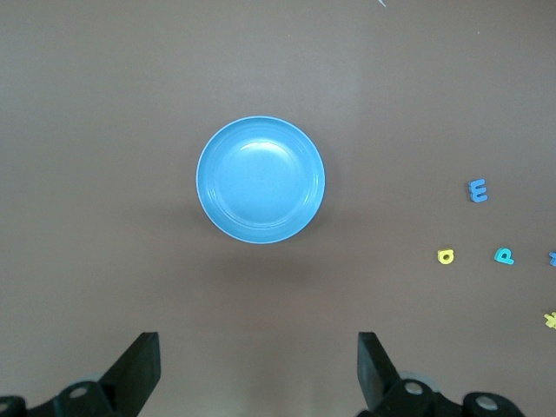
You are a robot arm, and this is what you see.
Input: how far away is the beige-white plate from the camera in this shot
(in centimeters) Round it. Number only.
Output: no beige-white plate in this image
